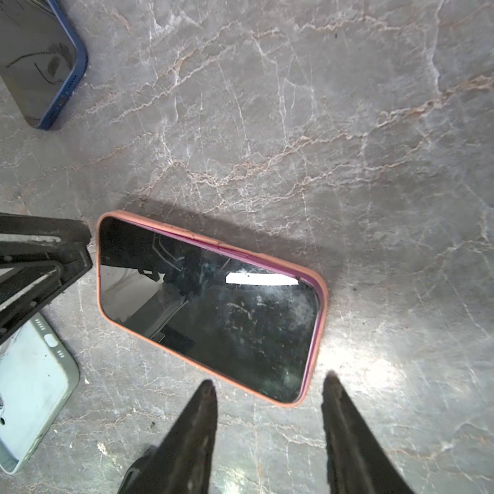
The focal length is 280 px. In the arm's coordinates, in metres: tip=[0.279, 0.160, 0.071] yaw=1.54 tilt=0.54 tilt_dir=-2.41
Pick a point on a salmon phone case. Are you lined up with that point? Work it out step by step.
Salmon phone case: pixel (264, 261)
Spot straight below the gripper: (304, 333)
Gap right in the image: about -0.022 m
Gap up in the image: about 0.033 m
Image right, in the arm's axes = (cos(yaw), sin(yaw)) = (cos(1.54), sin(1.54)) = (0.031, 1.000)
Image up, in the arm's axes = (-sin(yaw), cos(yaw)) = (-1.000, 0.031)
Move = gap right * image right + gap up * image up = -0.022 * (0.031, 1.000) + 0.033 * (-1.000, 0.031) = (-0.034, -0.021) m
Goal = tip + move = (0.279, 0.160) + (-0.034, -0.021) = (0.245, 0.139) m
Distance to move = sqrt((-0.034)^2 + (-0.021)^2) = 0.040 m
Lined up (within 0.02 m)? 0.040 >= 0.02, so no
